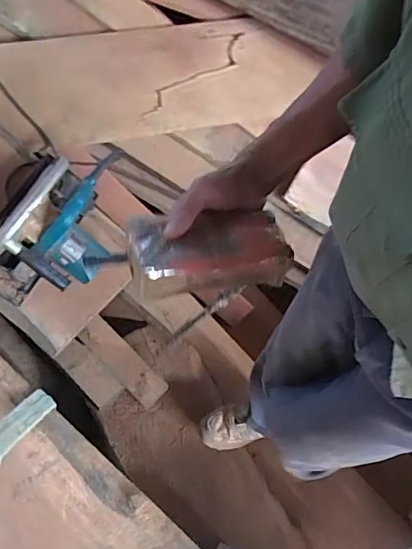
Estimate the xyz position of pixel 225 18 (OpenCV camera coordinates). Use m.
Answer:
(0.049, -0.789, 1.772)

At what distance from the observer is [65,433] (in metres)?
0.93

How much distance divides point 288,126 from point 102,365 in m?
0.95

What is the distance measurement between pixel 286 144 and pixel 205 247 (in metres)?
0.13

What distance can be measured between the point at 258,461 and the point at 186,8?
4.834ft

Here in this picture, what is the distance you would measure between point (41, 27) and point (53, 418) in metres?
1.28

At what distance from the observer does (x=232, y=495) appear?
1.17 meters

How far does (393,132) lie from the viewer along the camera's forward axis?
320 millimetres

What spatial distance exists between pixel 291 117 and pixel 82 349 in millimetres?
946

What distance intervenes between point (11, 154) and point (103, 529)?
3.468 ft

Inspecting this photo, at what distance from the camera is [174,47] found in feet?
5.61

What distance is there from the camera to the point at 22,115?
1505 mm

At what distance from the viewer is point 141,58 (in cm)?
162.6

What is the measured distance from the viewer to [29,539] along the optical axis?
79.7cm

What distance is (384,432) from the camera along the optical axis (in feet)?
2.10

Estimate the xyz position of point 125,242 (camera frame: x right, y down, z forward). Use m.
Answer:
(-0.238, -0.069, 1.417)

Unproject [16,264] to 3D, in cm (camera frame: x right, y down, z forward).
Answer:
(-46.3, -0.6, 116.6)

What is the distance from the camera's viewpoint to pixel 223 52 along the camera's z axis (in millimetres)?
1728
